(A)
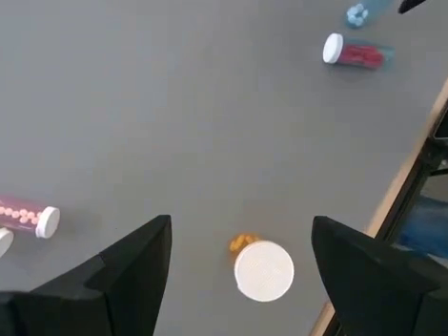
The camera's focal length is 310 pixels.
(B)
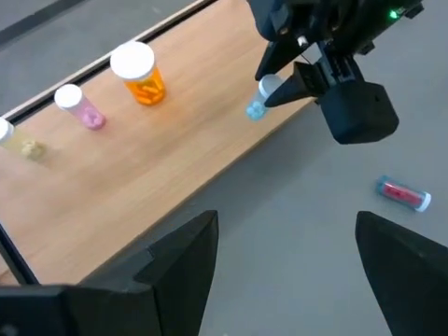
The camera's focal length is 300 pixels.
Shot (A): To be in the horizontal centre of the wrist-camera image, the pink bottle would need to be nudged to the right.
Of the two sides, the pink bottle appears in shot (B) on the left.
